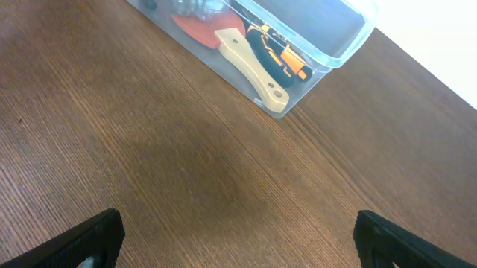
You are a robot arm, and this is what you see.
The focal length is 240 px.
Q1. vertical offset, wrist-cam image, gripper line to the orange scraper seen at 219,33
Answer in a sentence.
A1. Offset is 6 centimetres up.

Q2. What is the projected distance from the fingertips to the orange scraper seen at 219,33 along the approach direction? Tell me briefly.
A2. 25 centimetres more.

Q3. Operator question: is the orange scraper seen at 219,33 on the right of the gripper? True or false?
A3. false

